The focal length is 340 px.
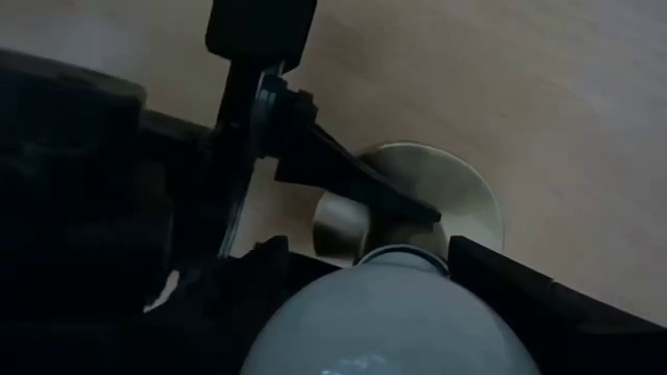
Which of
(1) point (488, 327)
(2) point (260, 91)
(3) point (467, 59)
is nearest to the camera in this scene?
(1) point (488, 327)

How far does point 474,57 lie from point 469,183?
6.0 cm

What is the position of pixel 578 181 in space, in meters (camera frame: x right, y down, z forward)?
(0.117, -0.004, 0.163)

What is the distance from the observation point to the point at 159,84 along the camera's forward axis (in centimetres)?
19.4

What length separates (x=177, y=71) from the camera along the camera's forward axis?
190mm

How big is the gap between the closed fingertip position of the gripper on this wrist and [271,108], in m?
0.056

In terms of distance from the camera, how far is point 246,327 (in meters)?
0.071

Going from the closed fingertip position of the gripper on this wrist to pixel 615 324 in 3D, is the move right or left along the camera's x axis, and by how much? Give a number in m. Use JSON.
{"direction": "right", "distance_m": 0.036}

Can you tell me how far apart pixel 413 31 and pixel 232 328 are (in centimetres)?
15.2

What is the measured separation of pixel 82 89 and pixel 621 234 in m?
0.217

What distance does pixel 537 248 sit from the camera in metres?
0.174

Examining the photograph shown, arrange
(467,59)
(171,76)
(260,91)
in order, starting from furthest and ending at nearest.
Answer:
(171,76) > (467,59) > (260,91)

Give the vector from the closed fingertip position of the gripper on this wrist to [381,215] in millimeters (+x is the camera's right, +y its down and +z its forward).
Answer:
(9, -7, 41)

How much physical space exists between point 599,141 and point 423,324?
15.3 cm

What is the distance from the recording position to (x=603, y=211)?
0.164m

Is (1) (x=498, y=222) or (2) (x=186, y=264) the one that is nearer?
(2) (x=186, y=264)

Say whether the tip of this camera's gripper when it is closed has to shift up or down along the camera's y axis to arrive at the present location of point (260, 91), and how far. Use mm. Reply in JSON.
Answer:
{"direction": "up", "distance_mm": 51}

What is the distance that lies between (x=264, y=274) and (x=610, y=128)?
6.65 inches

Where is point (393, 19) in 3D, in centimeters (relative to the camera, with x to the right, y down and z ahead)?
(2.7, -8.2, 16.3)

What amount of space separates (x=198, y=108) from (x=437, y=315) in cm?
17.8

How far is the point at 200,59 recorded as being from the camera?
186 mm

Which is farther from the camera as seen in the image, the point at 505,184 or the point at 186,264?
the point at 505,184

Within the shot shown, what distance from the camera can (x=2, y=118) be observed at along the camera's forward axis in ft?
0.190

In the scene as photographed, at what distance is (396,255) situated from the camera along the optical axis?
0.111m

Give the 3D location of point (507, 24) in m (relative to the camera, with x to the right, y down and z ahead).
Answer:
(0.078, -0.075, 0.154)

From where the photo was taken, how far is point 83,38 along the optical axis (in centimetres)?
19.7

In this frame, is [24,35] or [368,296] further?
[24,35]
